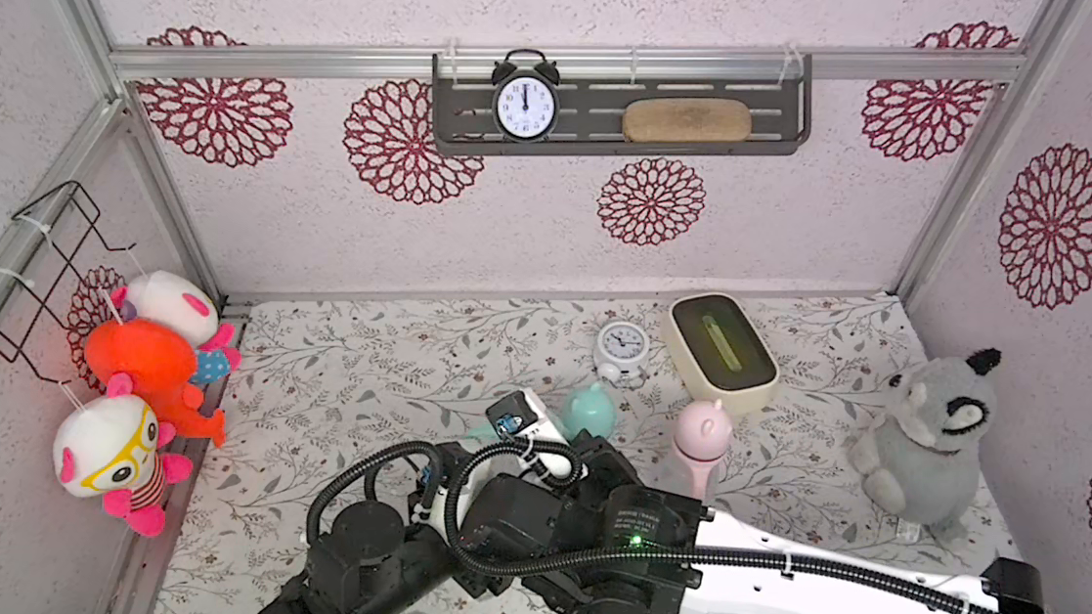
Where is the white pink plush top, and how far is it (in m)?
(155, 296), 0.954 m
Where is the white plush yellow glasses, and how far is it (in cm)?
(111, 447), 81.7 cm
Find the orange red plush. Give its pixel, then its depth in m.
(152, 354), 0.909 m
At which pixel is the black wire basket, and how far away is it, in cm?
(11, 307), 74.5 cm
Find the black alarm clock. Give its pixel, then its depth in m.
(526, 105), 0.914 m
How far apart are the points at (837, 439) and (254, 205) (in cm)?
94.9
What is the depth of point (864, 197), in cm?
114.0
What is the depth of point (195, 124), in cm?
102.8
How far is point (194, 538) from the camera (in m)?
0.960
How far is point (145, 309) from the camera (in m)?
0.955
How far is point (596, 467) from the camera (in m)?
0.605
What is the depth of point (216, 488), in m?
1.013
